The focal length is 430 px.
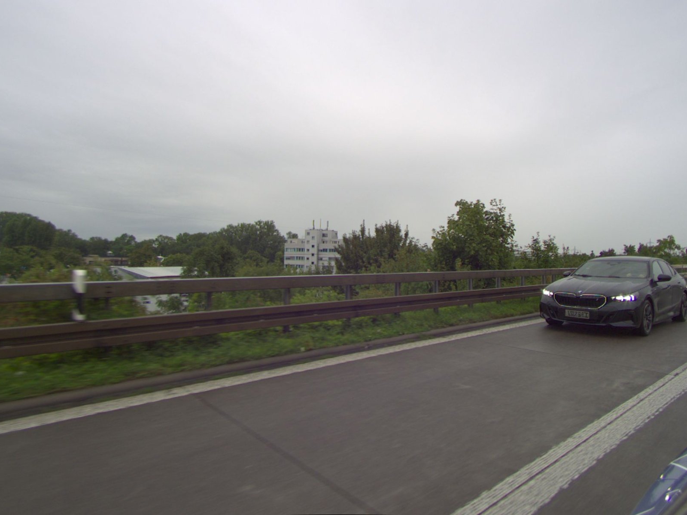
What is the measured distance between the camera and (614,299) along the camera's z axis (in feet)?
26.7

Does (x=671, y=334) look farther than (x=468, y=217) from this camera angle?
No

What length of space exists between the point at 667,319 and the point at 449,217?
31.2 feet

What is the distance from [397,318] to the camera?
27.6 ft

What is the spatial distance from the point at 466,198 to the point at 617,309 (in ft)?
41.3

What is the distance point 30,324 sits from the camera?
4912mm

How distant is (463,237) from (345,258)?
8.12 metres

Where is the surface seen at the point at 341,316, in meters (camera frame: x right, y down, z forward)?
(-0.03, 0.95, 7.21)

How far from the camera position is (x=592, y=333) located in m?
8.21

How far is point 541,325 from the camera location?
9.17 meters

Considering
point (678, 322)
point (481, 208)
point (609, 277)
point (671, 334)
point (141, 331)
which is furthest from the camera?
point (141, 331)

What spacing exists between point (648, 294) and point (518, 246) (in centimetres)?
1266

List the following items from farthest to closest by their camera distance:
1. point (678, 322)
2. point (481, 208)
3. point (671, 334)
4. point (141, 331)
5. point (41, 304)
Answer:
point (141, 331) > point (481, 208) > point (678, 322) > point (671, 334) > point (41, 304)

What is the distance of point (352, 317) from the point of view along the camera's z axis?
26.6ft

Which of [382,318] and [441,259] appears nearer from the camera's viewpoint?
[382,318]

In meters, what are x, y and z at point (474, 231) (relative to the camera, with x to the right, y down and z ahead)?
(5.45, -1.06, 17.76)

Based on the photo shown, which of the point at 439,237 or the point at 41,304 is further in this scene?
the point at 439,237

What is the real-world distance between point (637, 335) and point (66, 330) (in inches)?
364

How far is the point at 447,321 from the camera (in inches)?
346

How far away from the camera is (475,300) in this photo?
9.81 meters

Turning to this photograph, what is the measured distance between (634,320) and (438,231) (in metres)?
11.6

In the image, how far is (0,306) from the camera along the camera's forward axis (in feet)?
15.6

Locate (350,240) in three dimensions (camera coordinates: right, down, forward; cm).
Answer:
(39, -91, 2447)
